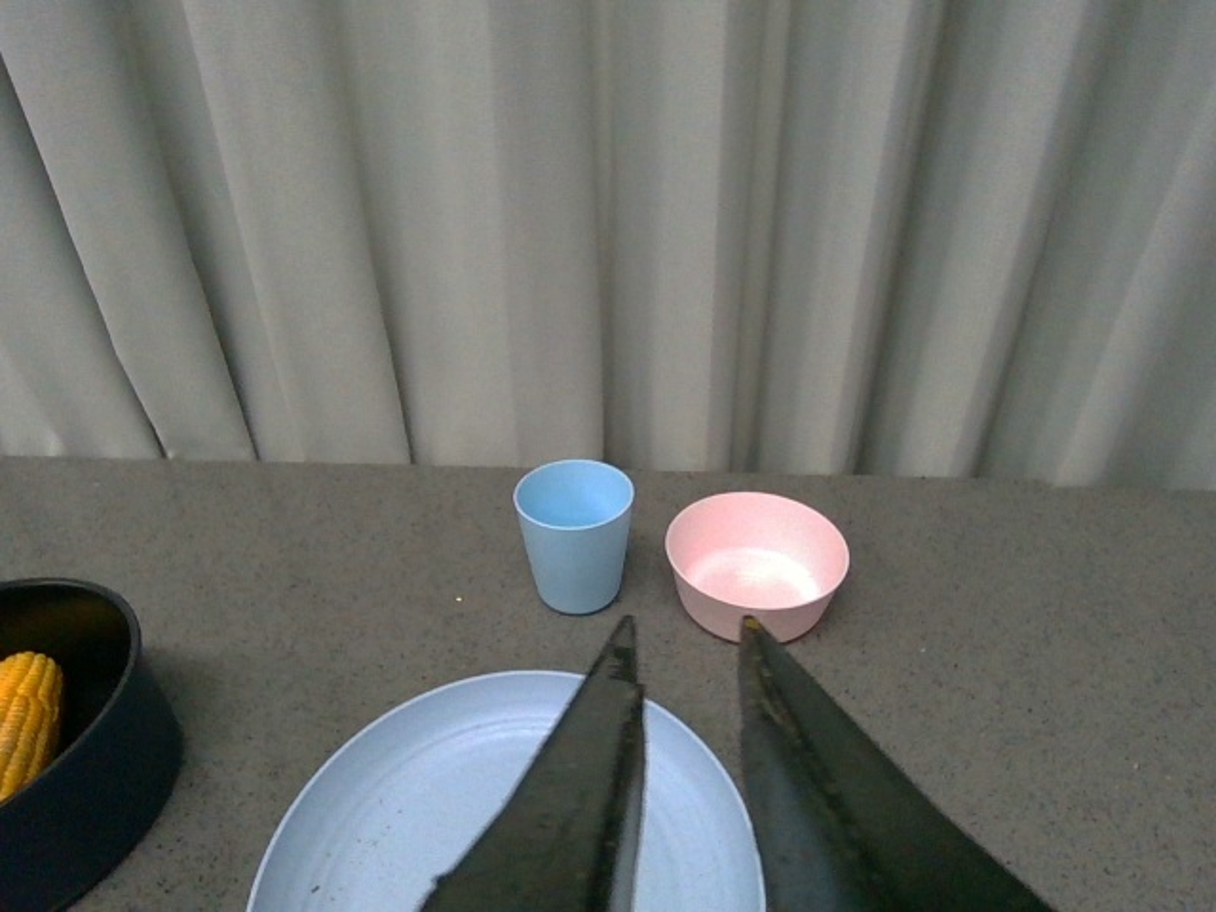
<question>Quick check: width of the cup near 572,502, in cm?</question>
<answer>approximately 6.7cm</answer>
